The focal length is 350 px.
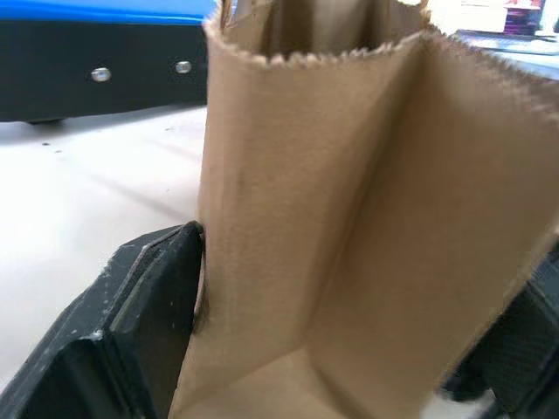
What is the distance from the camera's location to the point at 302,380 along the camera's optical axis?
116mm

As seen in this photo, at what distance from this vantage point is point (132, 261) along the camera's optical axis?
0.222 feet

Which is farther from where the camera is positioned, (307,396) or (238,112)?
(307,396)

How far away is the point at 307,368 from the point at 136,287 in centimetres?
7.5

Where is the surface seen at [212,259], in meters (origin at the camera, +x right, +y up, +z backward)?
(-0.015, -0.011, -0.079)

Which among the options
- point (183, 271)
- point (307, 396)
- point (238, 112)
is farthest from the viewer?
point (307, 396)

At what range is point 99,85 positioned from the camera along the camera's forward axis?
310 millimetres

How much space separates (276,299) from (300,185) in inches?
1.47

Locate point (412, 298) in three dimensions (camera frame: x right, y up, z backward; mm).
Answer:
(29, -19, -74)

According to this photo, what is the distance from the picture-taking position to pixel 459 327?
0.070 m

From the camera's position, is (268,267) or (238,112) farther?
(268,267)

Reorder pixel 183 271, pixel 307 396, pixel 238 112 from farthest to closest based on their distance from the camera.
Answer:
pixel 307 396 → pixel 183 271 → pixel 238 112

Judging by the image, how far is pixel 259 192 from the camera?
64 mm

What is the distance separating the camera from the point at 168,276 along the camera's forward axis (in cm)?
6.9

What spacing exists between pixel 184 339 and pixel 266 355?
0.041m

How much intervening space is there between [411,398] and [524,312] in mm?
39

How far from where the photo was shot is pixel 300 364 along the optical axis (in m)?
0.117

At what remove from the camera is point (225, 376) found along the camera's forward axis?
109 mm

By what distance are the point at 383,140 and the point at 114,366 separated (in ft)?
0.212

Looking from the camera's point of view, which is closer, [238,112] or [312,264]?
[238,112]

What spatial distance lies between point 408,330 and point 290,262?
3.1 centimetres

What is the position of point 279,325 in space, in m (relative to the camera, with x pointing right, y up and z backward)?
(0.000, -0.033, -0.100)

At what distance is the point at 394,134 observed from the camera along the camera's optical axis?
2.74 inches
